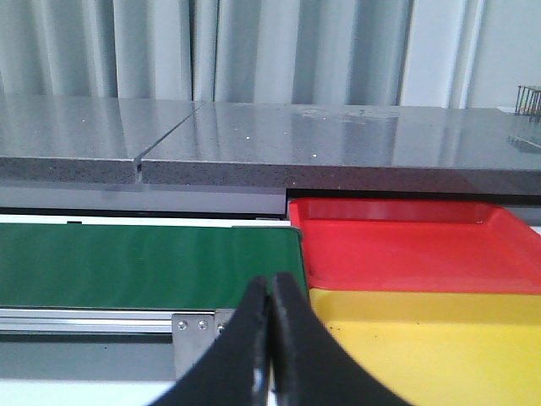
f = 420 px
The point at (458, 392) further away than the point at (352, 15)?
No
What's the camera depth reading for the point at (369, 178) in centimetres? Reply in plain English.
I'd estimate 61.5 cm.
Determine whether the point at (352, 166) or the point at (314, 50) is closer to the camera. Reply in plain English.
The point at (352, 166), by the look of it.
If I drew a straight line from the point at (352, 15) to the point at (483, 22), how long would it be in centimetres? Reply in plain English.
About 34.5 cm apart.
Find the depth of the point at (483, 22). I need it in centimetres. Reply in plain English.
Approximately 112.1 cm.
